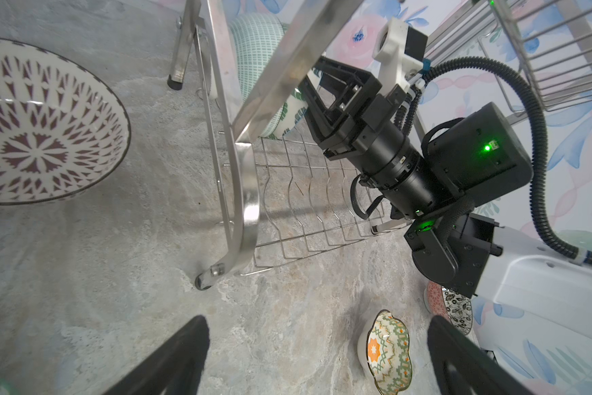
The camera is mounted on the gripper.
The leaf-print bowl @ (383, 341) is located 32.2 cm from the end effector's fingertips.
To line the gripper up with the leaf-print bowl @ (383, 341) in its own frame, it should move 10.1 cm right and 26.0 cm down.
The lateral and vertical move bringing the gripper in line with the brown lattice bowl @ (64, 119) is 21.6 cm left and 5.6 cm up.
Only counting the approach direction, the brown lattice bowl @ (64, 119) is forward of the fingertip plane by 14.3 cm.
